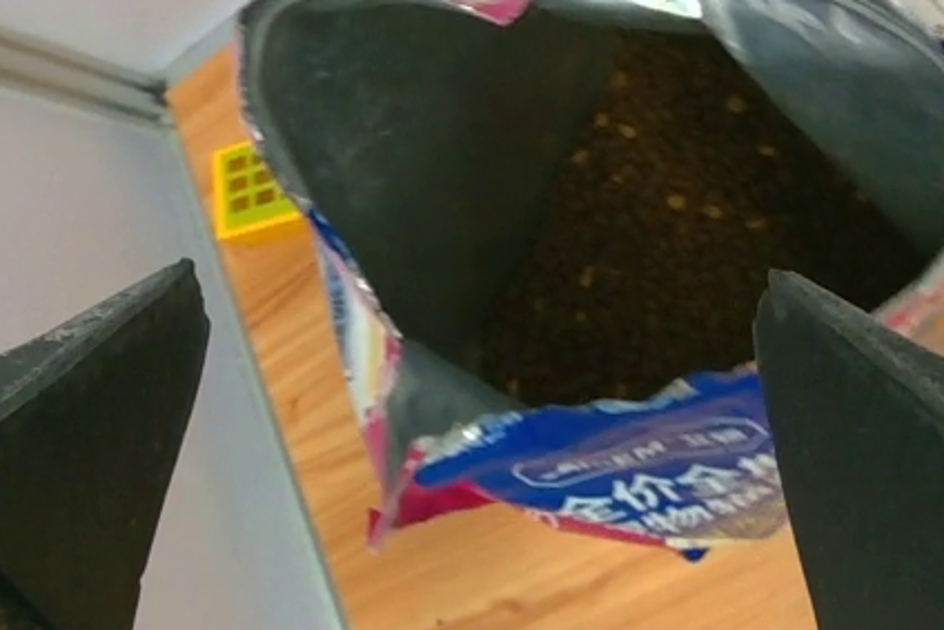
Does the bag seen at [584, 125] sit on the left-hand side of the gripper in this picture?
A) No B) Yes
A)
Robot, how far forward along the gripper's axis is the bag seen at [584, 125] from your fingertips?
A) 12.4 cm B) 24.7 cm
B)
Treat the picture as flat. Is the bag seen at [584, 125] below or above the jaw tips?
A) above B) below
A)
